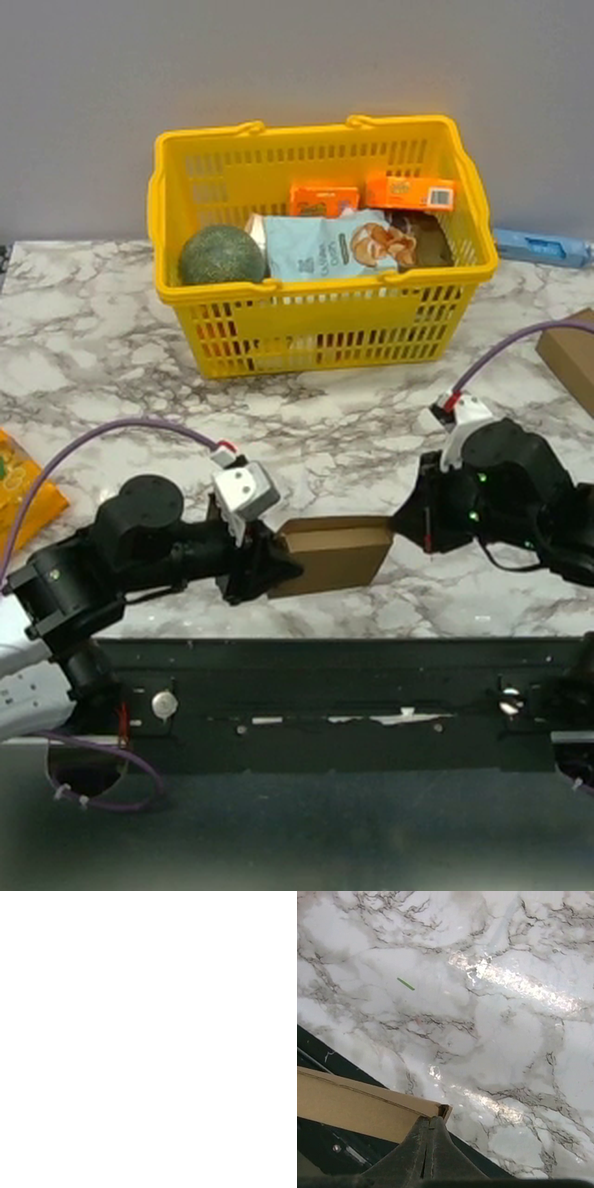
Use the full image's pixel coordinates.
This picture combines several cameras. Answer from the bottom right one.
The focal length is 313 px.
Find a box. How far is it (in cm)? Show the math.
Position in the image: (306, 1099)
Endpoints: (318, 1122), (331, 1075)
Apparent size = sqrt((331 - 318)^2 + (1122 - 1075)^2) = 49 px
Physical size ≈ 2.7 cm
Distance = focal length * physical size / apparent size = 313 * 2.7 / 49 = 17.2 cm
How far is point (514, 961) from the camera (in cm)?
31.1
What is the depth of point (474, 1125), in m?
0.339
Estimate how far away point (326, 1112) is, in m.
0.166
